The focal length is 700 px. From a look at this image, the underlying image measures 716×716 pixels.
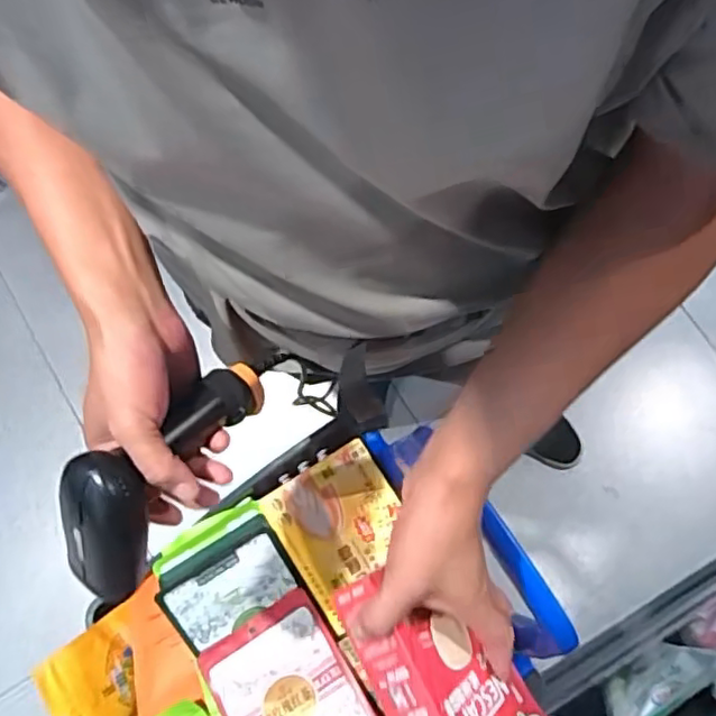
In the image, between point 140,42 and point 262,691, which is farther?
point 262,691

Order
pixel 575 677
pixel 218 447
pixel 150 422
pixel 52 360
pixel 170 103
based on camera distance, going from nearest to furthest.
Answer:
pixel 170 103
pixel 150 422
pixel 218 447
pixel 575 677
pixel 52 360

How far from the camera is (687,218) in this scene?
1.291ft

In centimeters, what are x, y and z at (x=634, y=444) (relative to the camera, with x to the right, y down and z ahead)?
(57.6, 18.1, 144.8)

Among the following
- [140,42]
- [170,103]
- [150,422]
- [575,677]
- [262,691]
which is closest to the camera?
[140,42]

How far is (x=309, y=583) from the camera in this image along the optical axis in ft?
2.41

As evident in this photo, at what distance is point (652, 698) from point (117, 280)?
3.201 ft

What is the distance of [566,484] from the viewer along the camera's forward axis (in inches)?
56.39

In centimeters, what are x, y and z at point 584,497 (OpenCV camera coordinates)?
(46.2, 28.5, 142.0)

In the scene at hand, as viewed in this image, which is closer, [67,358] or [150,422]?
[150,422]

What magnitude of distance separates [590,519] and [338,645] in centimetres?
84.5

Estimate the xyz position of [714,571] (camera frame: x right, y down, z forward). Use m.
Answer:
(0.652, 0.391, 1.272)

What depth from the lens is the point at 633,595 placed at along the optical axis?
132.0 cm

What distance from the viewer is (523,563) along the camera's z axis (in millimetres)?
555

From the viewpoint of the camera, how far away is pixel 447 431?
17.35 inches

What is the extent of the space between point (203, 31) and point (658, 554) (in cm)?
136.2

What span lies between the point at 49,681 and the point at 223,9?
795 millimetres

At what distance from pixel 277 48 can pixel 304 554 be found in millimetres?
586

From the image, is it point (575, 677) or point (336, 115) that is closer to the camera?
point (336, 115)

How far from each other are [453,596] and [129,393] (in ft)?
0.77

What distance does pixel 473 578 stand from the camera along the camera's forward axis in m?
0.44

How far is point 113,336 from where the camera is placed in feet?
1.38

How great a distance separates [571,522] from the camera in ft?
4.61
